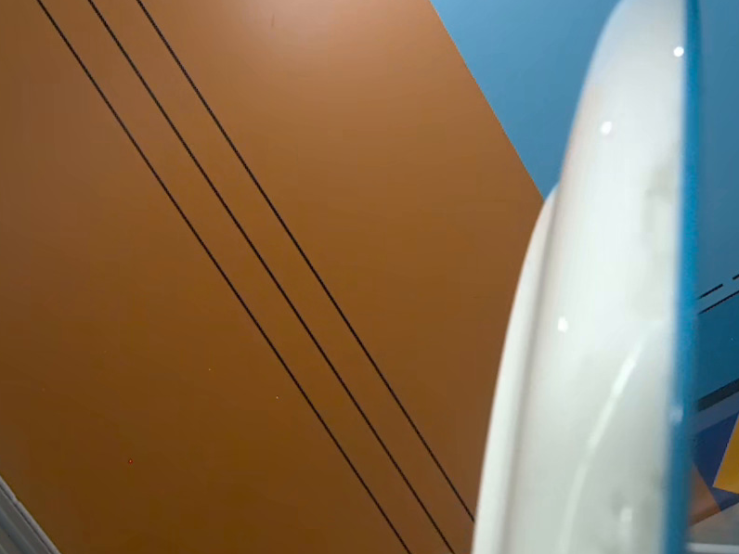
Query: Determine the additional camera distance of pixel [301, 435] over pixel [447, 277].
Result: 85 mm
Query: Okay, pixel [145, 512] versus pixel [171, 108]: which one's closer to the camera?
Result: Pixel [171, 108]
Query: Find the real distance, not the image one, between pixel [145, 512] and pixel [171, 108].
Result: 373 mm
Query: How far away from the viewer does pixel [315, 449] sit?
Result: 618 mm
